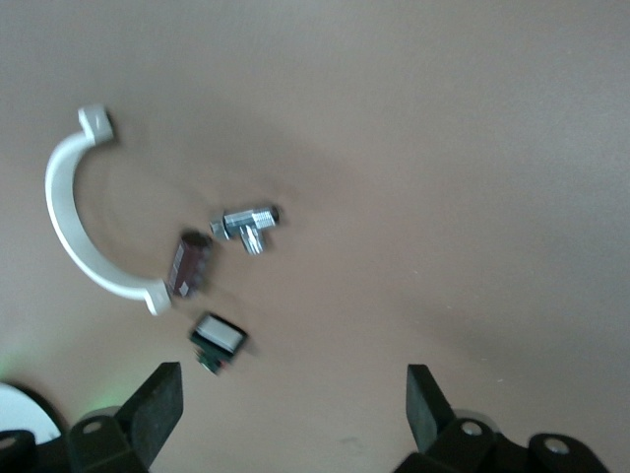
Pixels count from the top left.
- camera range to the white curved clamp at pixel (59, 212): 38 cm
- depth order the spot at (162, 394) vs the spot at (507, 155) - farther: the spot at (507, 155)
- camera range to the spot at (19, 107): 36 cm
